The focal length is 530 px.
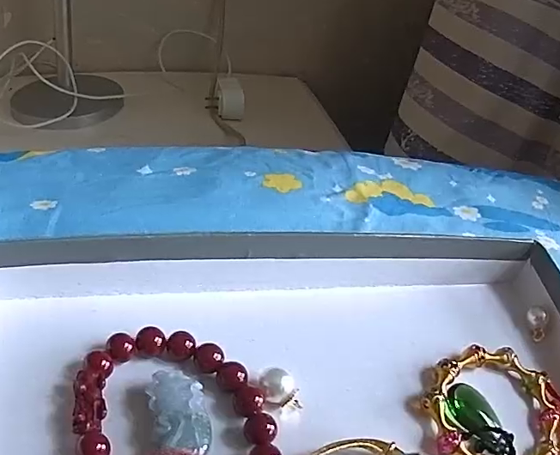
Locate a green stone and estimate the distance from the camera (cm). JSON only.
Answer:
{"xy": [472, 412], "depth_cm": 19.8}

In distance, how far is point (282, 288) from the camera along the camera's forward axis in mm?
238

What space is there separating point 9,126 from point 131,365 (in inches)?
20.42

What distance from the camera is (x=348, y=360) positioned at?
0.711 ft

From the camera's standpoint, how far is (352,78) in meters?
0.866

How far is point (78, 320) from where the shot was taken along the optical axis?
201mm

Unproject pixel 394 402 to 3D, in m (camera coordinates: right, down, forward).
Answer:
(0.049, 0.069, 0.204)

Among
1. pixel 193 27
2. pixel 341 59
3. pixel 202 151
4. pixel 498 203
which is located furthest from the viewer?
pixel 341 59

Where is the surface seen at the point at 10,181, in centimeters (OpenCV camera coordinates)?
(-14.3, -2.9, 26.0)

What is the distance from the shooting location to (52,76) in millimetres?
665

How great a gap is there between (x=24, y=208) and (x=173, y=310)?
0.098 meters

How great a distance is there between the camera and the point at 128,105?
666 millimetres

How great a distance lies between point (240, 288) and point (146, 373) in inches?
2.40

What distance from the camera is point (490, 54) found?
0.537m

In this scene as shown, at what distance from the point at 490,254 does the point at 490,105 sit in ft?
1.145

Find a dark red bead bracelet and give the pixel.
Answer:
(249, 421)

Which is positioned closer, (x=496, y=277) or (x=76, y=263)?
(x=76, y=263)

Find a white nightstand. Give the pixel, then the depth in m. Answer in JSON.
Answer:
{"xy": [137, 112], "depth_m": 0.653}

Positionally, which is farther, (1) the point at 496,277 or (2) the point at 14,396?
(1) the point at 496,277

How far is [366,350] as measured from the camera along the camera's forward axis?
22.3 cm
